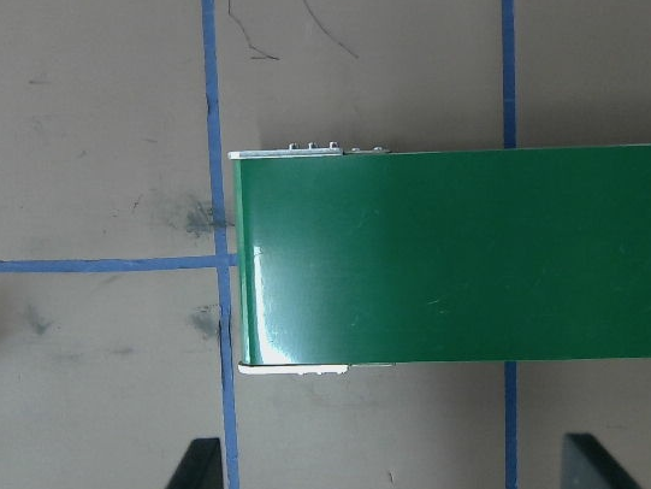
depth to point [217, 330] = 0.484 meters
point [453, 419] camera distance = 0.474 meters
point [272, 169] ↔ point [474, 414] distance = 0.270 meters
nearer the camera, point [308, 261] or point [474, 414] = Point [308, 261]
